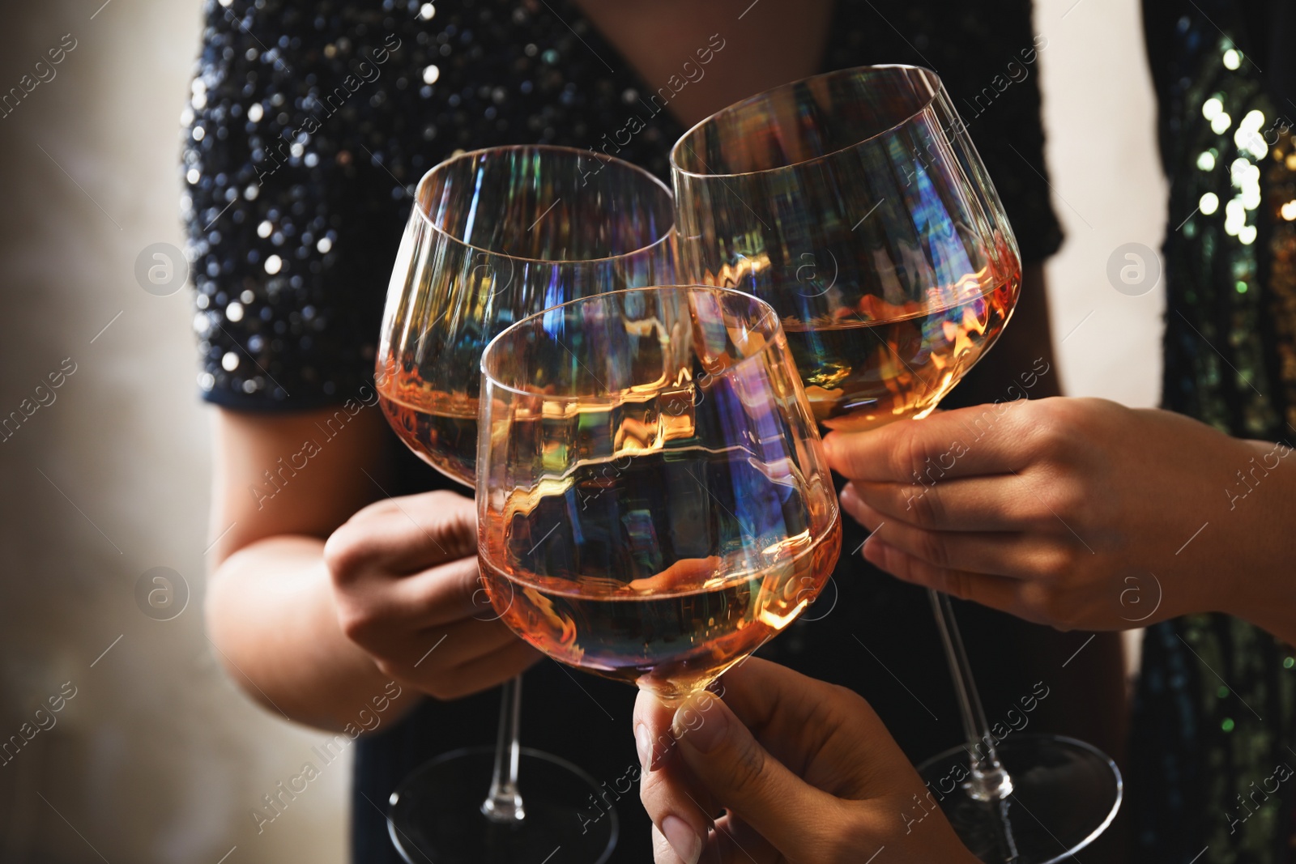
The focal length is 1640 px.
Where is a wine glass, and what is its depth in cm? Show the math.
Position in the image: (652, 485)
Edges: (625, 291), (679, 702)
Span in pixels = √((679 - 625)² + (702 - 291)²) = 415 px
Actual span ≈ 11.3 cm
Distance = focal length × actual span / span in pixels = 1640 × 11.3 / 415 = 44.7 cm
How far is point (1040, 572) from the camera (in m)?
0.548
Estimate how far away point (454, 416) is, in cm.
53.9
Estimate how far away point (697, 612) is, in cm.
43.8
